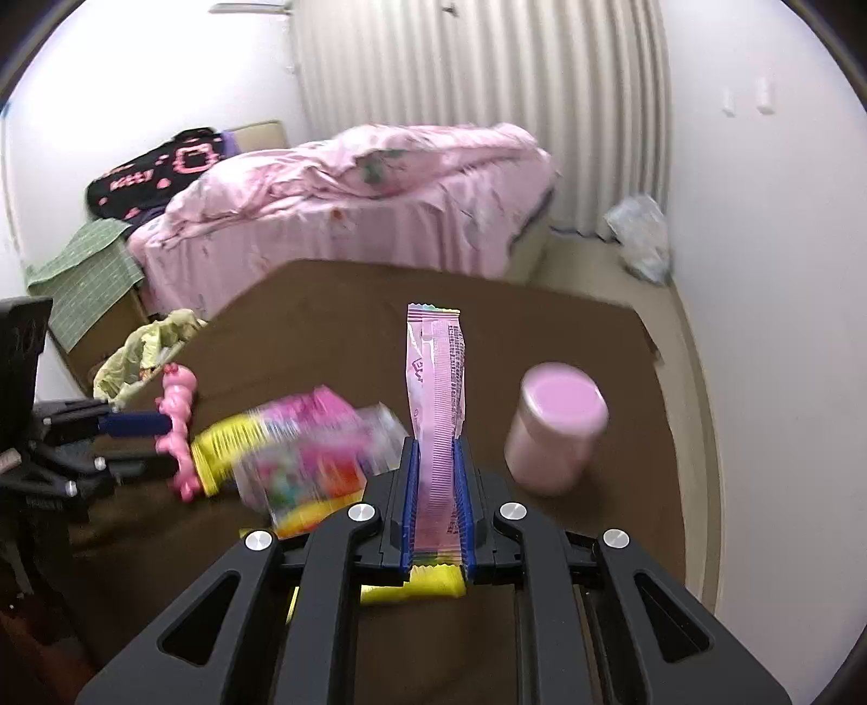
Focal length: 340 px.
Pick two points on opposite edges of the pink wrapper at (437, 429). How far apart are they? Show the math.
Physical size ≈ 1.8 cm
Edges: (413, 430), (461, 429)
Size in pixels = √((461 − 413)² + (430 − 429)²) = 48 px
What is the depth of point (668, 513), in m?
0.179
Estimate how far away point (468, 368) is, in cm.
30.5
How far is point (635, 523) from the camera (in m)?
0.179
